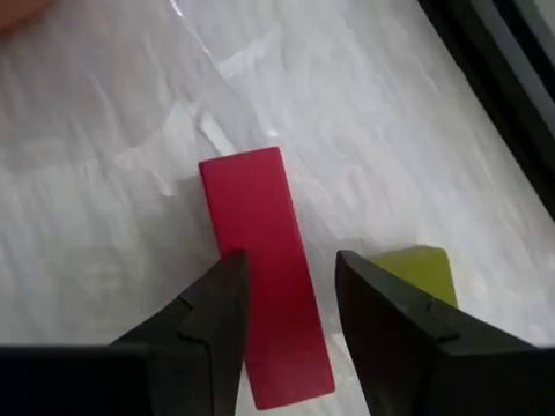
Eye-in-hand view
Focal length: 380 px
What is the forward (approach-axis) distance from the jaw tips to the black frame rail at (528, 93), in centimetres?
Close to 3.2 cm.
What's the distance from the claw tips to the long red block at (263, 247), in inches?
The gap is 0.5 in.
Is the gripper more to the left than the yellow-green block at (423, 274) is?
Yes
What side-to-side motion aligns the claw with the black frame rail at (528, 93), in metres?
Approximately 0.081 m to the right.
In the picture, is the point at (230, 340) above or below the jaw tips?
In the picture, the point at (230, 340) is below the jaw tips.
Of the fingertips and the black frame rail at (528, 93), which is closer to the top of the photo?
The black frame rail at (528, 93) is nearer the top of the photo than the fingertips.
